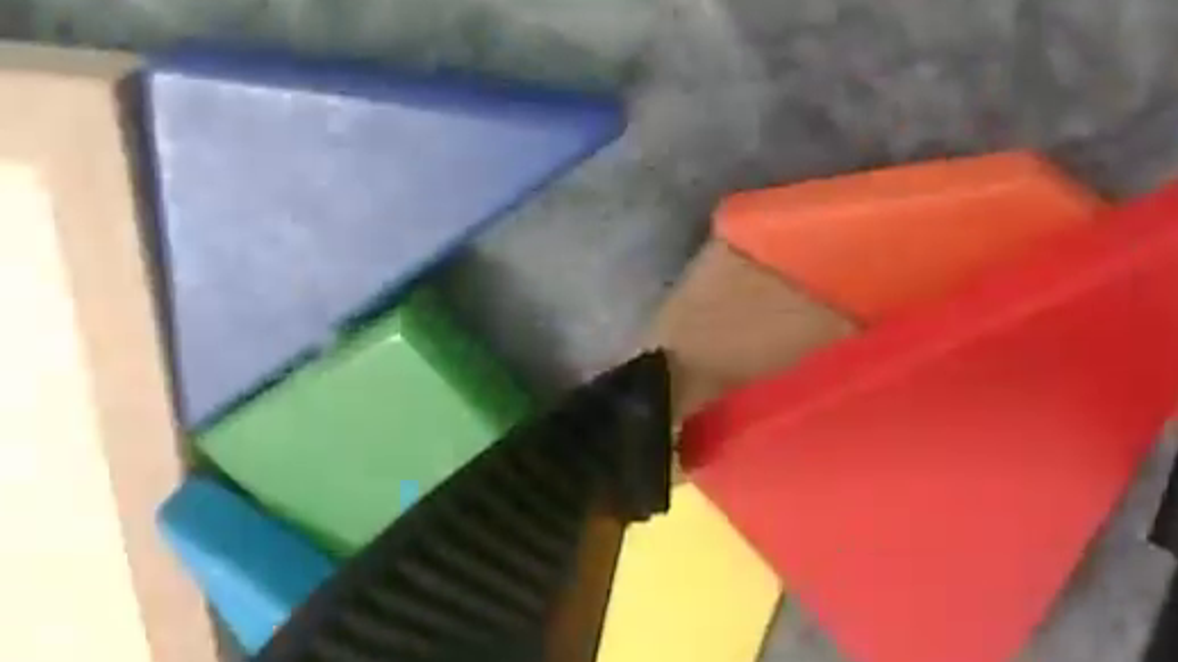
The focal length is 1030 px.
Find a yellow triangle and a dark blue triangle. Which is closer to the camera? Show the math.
Yellow triangle: pixel (674, 633), depth ≈ 14.0 cm
Dark blue triangle: pixel (319, 192), depth ≈ 11.0 cm
Comparison: 11.0 < 14.0
Closer to the camera: dark blue triangle
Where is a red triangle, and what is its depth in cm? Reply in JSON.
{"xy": [1001, 431], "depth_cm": 11.2}
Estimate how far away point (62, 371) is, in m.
0.128
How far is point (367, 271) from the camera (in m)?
0.115
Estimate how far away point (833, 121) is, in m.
0.113
